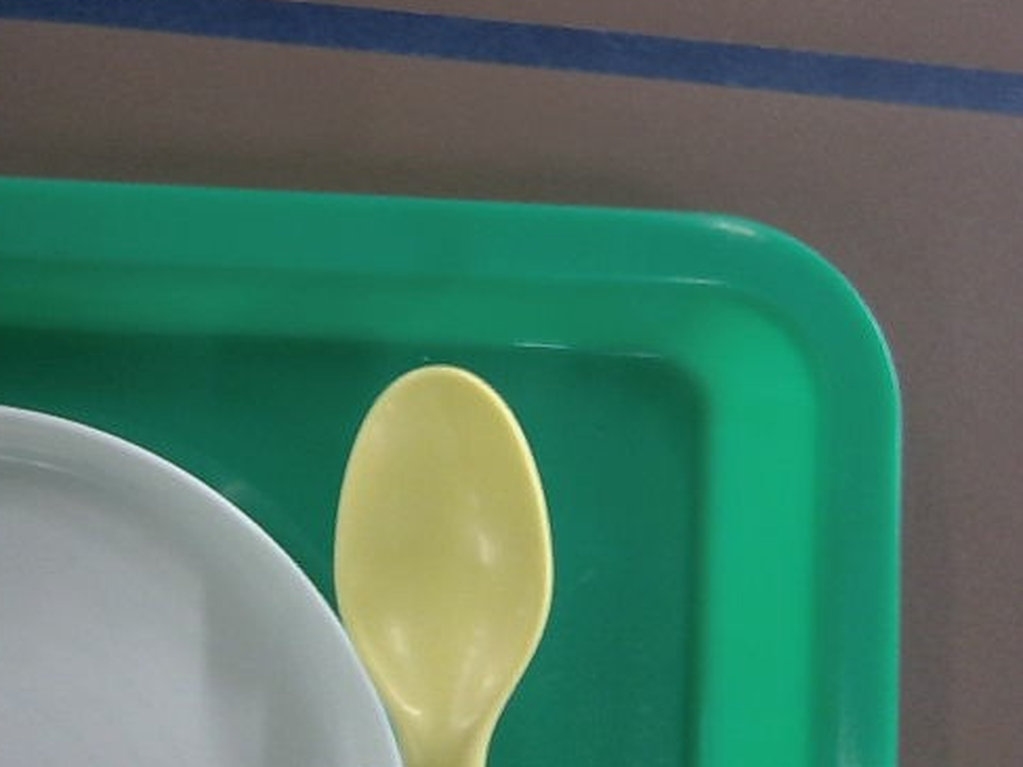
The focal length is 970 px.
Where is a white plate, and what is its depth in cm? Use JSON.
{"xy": [110, 646], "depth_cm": 19.6}
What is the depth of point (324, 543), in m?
0.21
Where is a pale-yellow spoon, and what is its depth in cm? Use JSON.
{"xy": [442, 513], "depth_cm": 15.5}
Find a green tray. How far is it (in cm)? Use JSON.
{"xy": [694, 372], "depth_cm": 21.0}
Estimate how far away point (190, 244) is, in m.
0.18
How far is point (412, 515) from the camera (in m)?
0.15
